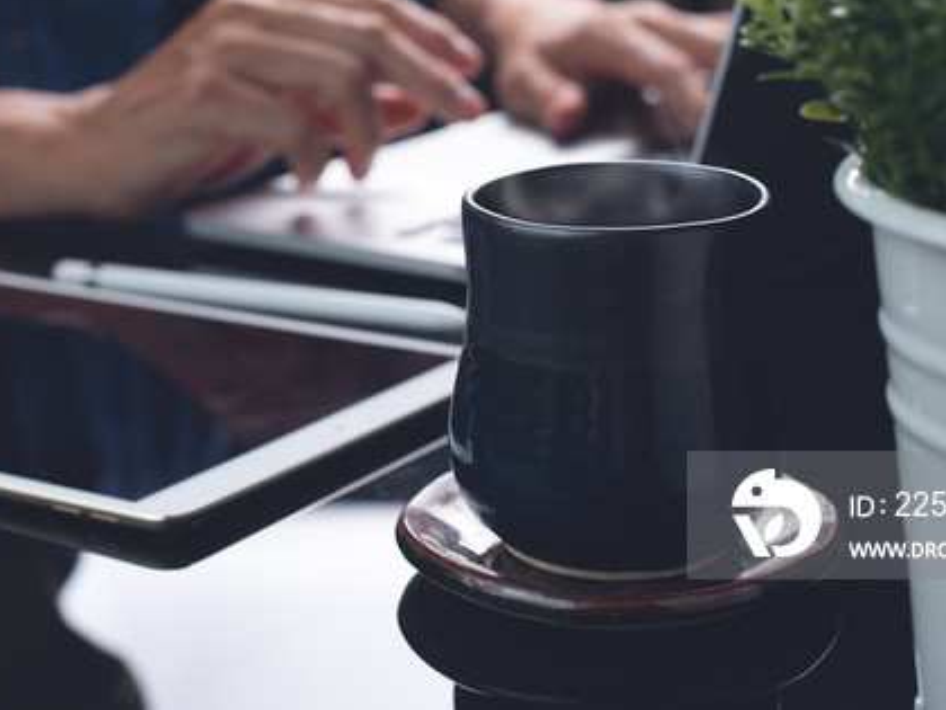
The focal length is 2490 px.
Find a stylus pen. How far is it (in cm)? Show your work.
Location: (273, 296)
Opposite edges: (52, 269), (462, 318)
Size in the image = √((462 − 52)² + (318 − 269)²) = 413 px
Real size ≈ 12.8 cm
Depth = focal length × real size ÷ size in the image = 2490 × 12.8 ÷ 413 = 77.2 cm
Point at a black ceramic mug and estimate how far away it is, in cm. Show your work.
Location: (609, 357)
Opposite edges: (564, 569), (645, 163)
Size in the image = √((645 − 564)² + (569 − 163)²) = 414 px
Real size ≈ 9.0 cm
Depth = focal length × real size ÷ size in the image = 2490 × 9.0 ÷ 414 = 54.1 cm
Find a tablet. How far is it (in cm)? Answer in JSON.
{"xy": [50, 409], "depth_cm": 68.2}
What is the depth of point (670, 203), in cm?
58.3
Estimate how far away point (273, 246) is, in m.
0.865
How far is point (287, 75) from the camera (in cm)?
91.3
